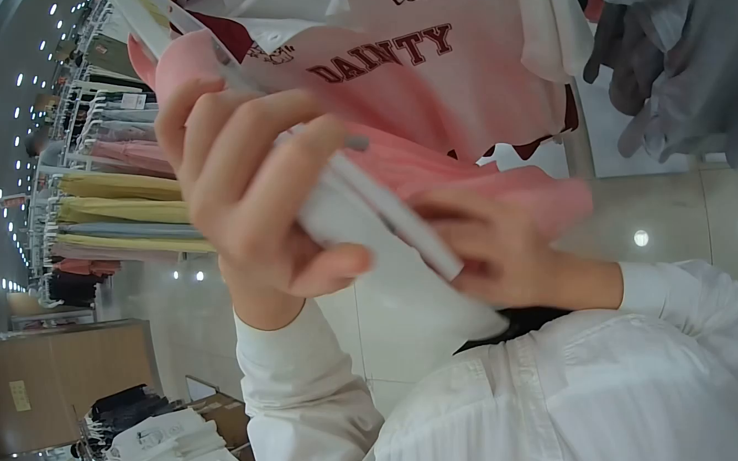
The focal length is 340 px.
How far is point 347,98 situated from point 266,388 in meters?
0.38

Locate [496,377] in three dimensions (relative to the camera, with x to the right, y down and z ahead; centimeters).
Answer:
(8.9, 10.5, 21.4)

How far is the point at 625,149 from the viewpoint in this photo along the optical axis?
1.745 feet

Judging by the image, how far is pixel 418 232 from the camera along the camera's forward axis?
201mm

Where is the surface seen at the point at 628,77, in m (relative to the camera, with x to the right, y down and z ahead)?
(0.389, -0.258, 0.378)

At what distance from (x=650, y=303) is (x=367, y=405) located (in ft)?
0.96

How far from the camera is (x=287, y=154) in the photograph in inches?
4.29

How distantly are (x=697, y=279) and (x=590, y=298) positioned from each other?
0.12 m

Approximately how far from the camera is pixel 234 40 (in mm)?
266

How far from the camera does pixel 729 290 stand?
0.18 m

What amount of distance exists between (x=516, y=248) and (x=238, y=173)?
0.17m

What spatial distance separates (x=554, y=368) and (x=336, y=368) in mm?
200

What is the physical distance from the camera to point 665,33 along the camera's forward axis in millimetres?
171

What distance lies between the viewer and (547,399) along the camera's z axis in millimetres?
185

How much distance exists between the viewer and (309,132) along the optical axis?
0.11 m

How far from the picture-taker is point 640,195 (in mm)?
1104

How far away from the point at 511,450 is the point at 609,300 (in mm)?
155

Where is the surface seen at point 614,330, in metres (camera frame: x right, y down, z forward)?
(0.163, 0.065, 0.177)
